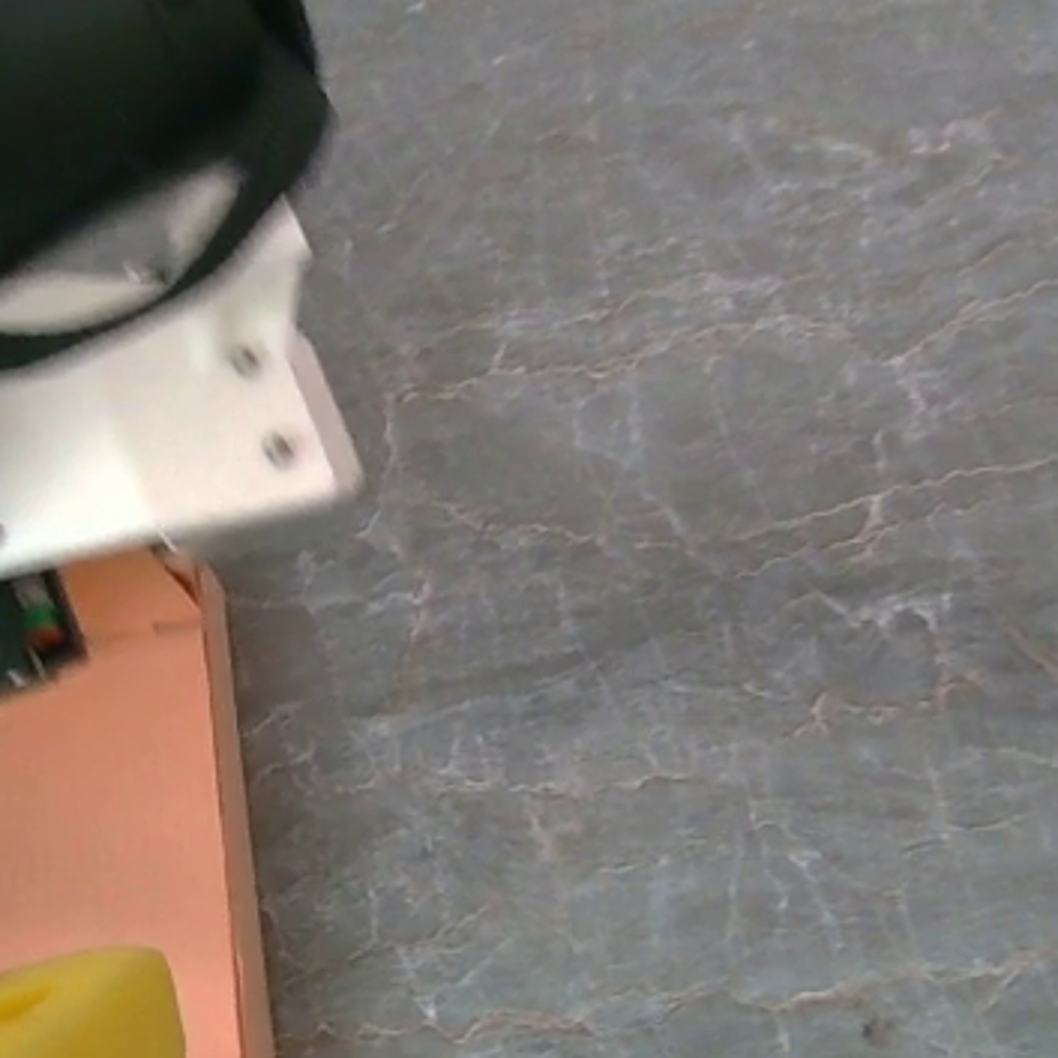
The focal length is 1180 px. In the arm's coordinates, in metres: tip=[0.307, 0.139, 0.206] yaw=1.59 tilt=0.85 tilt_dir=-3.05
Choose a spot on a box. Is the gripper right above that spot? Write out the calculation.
Box: at (85, 825)
Spot straight below the gripper: (705, 1029)
Error right in the picture: about -0.154 m
Error up in the picture: about 0.047 m
Picture right, in the arm's axes = (cos(yaw), sin(yaw)) = (cos(1.59), sin(1.59)) = (-0.019, 1.000)
Picture up, in the arm's axes = (-sin(yaw), cos(yaw)) = (-1.000, -0.019)
Move = error right * picture right + error up * picture up = -0.154 * (-0.019, 1.000) + 0.047 * (-1.000, -0.019) = (-0.044, -0.155) m
New position = tip + move = (0.307, 0.139) + (-0.044, -0.155) = (0.263, -0.016) m
Distance to move = sqrt((-0.044)^2 + (-0.155)^2) = 0.161 m
Lined up (within 0.02 m)? 0.161 >= 0.02, so no
